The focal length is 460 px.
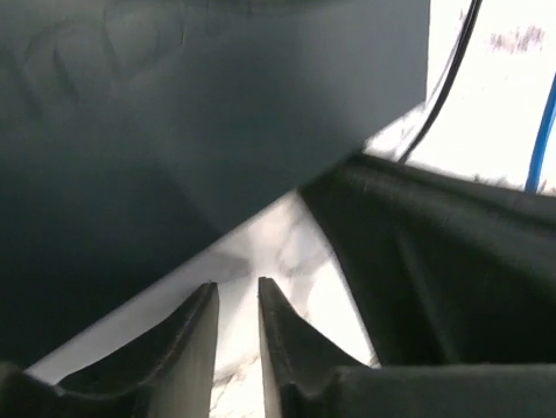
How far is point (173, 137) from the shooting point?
8.7cm

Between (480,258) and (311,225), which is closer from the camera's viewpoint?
(480,258)

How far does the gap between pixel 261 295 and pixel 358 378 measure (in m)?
0.092

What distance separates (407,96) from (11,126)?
0.339 feet

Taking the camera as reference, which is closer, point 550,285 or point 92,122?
point 92,122

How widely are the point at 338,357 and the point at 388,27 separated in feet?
0.263

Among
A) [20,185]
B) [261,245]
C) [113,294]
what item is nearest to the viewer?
[20,185]

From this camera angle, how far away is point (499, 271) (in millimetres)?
105

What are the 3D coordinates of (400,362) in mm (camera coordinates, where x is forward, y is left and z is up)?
(136, -36, -46)

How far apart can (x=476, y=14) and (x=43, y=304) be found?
18.5 centimetres

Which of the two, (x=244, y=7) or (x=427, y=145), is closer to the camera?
(x=244, y=7)

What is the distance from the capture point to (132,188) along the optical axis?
0.086 m

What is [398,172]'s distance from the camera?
0.135m

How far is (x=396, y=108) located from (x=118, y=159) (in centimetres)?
8.3

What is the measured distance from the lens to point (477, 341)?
0.384 ft

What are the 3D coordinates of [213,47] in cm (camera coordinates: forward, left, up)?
(8.5, 1.2, 3.0)

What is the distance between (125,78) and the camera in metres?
0.077

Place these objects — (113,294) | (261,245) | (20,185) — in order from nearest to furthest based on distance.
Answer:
(20,185) < (113,294) < (261,245)

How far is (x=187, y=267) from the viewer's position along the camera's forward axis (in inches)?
5.50

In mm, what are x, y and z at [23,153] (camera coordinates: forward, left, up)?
(70, 40, 9)

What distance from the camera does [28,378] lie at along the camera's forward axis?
0.112 feet

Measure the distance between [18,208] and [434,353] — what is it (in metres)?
0.107

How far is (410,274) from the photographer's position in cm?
12.5
